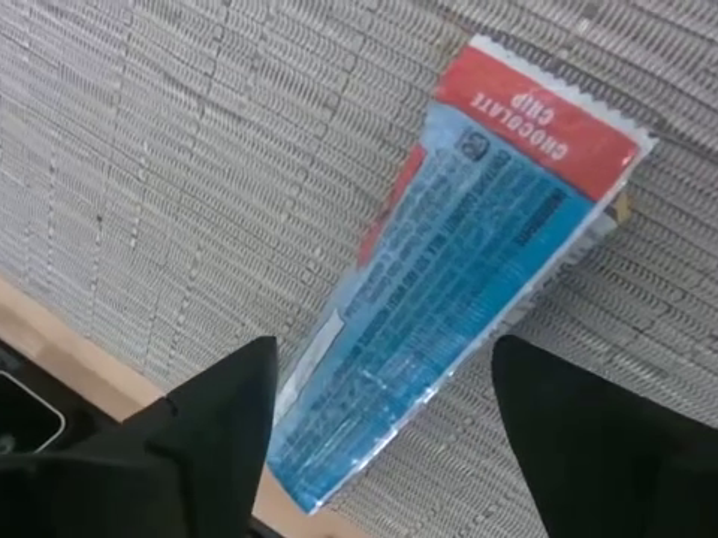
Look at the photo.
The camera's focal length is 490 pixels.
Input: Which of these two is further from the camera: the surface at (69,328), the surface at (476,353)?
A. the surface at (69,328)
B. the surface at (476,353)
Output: A
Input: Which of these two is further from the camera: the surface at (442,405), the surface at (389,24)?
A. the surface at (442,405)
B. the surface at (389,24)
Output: A
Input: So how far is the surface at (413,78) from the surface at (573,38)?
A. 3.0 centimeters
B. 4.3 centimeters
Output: A
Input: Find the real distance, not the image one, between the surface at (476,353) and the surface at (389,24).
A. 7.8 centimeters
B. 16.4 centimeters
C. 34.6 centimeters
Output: A
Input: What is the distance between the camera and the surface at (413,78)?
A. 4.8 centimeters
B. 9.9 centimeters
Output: B
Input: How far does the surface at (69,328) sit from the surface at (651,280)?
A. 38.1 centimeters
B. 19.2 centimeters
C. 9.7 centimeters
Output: B
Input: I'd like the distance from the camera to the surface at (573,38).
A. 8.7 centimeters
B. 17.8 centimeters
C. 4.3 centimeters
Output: A
